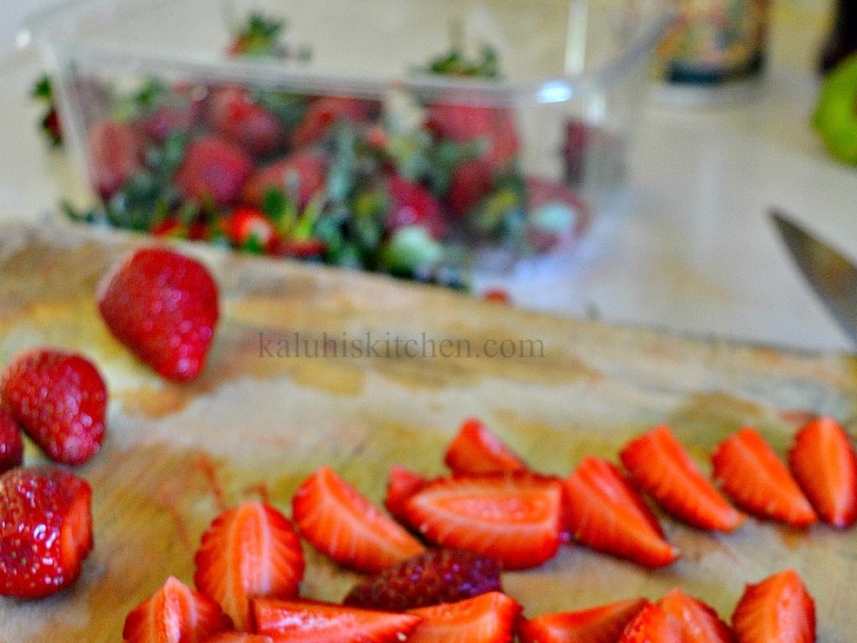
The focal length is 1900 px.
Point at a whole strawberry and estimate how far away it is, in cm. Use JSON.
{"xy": [428, 580], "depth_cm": 39.8}
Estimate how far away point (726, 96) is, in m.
0.673
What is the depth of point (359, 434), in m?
0.451
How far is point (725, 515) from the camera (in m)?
0.423
